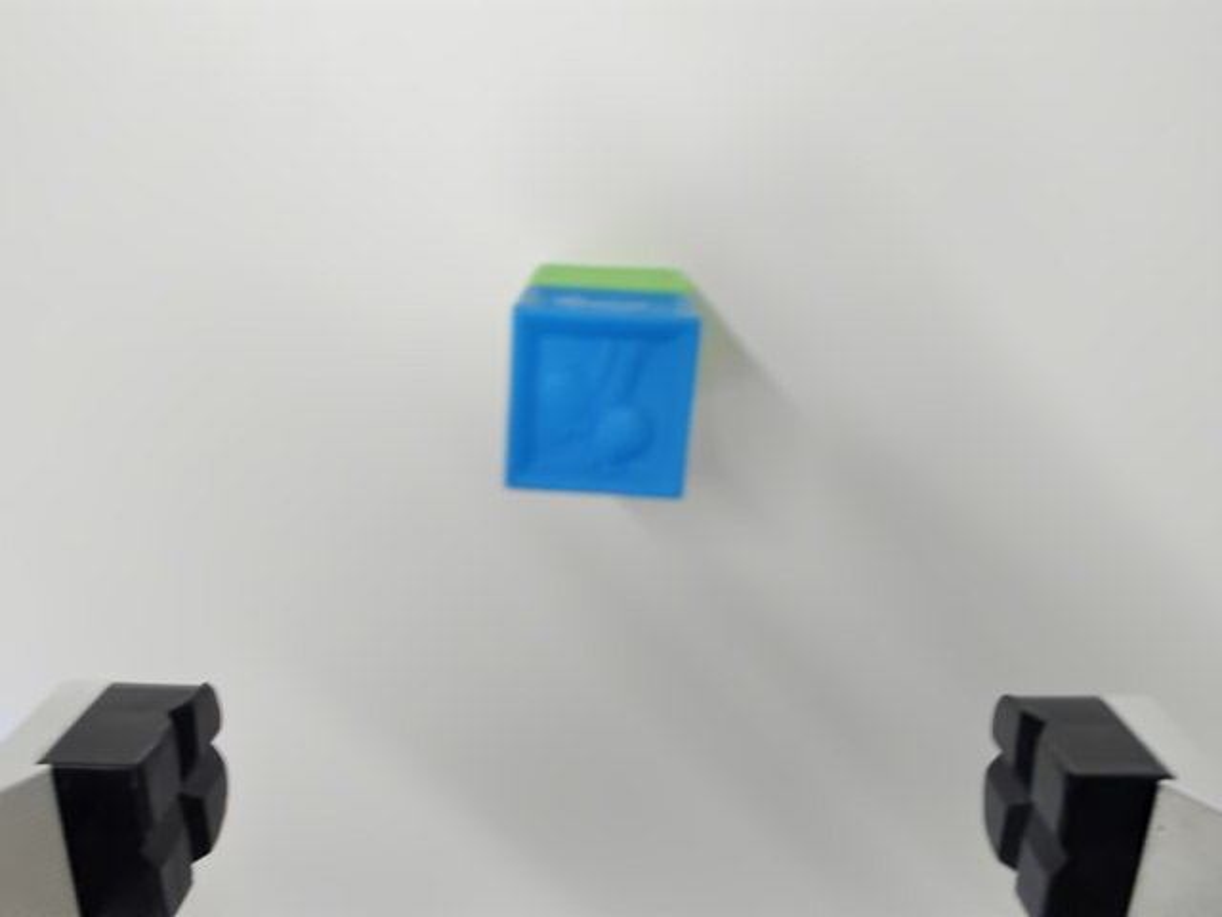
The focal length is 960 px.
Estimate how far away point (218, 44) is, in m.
0.346
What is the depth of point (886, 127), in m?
0.358
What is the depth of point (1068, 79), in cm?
35.4
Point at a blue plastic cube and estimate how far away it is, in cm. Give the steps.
Pixel: (604, 335)
Endpoints: (513, 376), (694, 385)
Apparent size = √((694 − 513)² + (385 − 376)²) = 181 px
True size ≈ 5.2 cm
Distance = focal length × true size / apparent size = 960 × 5.2 / 181 = 27.6 cm
